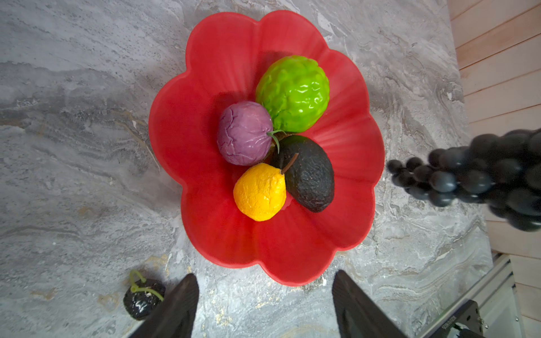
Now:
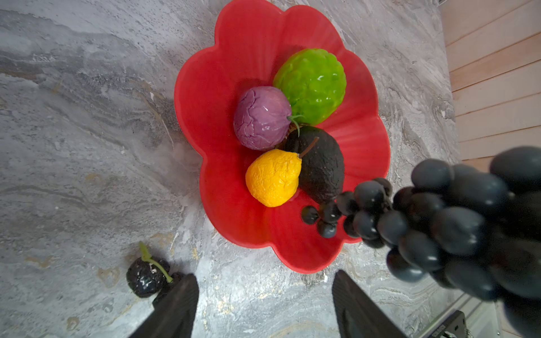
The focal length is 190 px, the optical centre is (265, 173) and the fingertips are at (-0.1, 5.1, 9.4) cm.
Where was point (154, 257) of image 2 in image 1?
[150, 280]
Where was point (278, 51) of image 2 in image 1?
[257, 60]
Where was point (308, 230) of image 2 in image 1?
[299, 242]
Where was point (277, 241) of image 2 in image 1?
[266, 257]
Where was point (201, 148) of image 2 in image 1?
[179, 175]
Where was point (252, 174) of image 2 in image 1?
[238, 192]
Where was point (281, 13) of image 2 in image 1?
[256, 23]
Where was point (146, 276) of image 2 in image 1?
[141, 301]
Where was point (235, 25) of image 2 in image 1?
[207, 45]
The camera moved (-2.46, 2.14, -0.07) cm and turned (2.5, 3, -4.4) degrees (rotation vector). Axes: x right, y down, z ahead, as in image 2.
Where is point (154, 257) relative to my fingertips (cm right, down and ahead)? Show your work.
Match in image 1: (150, 280)
Lens distortion: small
Corrected for the turn = (150, 280) rotated by (-2.5, -3, 4.4) degrees = (124, 285)
Parallax in x = 124 - 154 = -30 px
Pixels from centre = 124 - 265 = -141 px
Depth = (focal length * move right - pixels from centre * move ahead) / parallax = (190 * (-2.46) - (-141) * (-0.07)) / (-30) = (-467.4 - 9.87) / (-30) = -477.27 / (-30) = 15.9 cm
Right of the camera ≈ -9.2 cm
Down from the camera ≈ 6.5 cm
Offset = (right, down, depth) - fingertips = (-9.2, 6.5, 15.9) - (-0.1, 5.1, 9.4) = (-9.1, 1.4, 6.5) cm
Would the fingertips close on that exact spot? no
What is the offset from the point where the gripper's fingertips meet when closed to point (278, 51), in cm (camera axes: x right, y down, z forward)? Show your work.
Match in image 1: (257, 60)
Lens distortion: small
Corrected for the turn = (257, 60) rotated by (-2.5, -3, 4.4) degrees = (256, 70)
Parallax in x = 256 - 278 = -22 px
Pixels from centre = 256 - 265 = -9 px
Depth = (focal length * move right - pixels from centre * move ahead) / parallax = (190 * (-2.46) - (-9) * (-0.07)) / (-22) = (-467.4 - 0.63) / (-22) = -468.03 / (-22) = 21.3 cm
Right of the camera ≈ 1.5 cm
Down from the camera ≈ -12.9 cm
Offset = (right, down, depth) - fingertips = (1.5, -12.9, 21.3) - (-0.1, 5.1, 9.4) = (1.6, -18.0, 11.9) cm
Would the fingertips close on that exact spot? no
